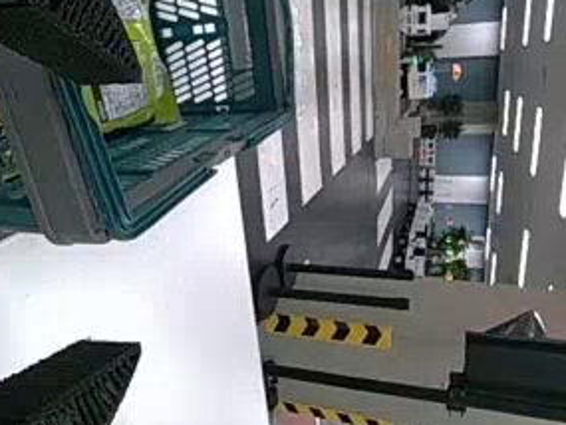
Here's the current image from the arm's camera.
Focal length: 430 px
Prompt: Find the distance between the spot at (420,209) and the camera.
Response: Approximately 12.73 metres.

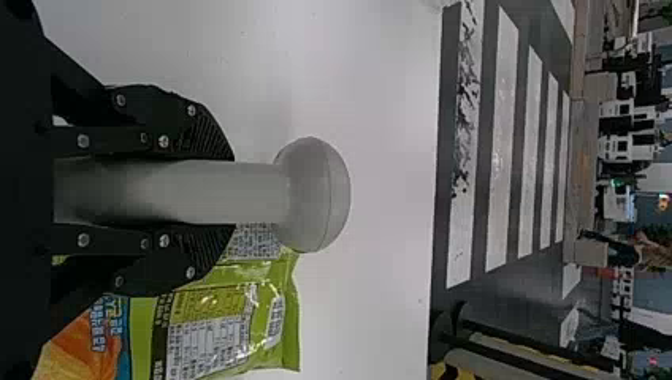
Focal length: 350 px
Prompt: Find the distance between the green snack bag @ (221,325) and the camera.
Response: Approximately 0.23 metres.

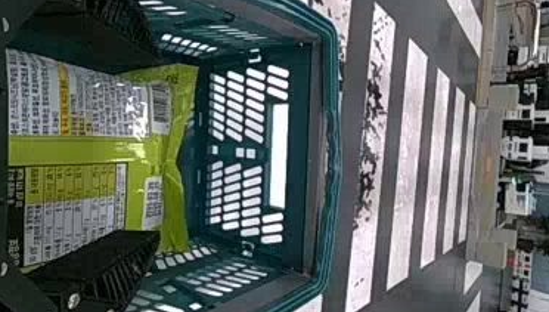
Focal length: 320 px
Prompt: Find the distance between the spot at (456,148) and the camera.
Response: Approximately 4.43 metres.

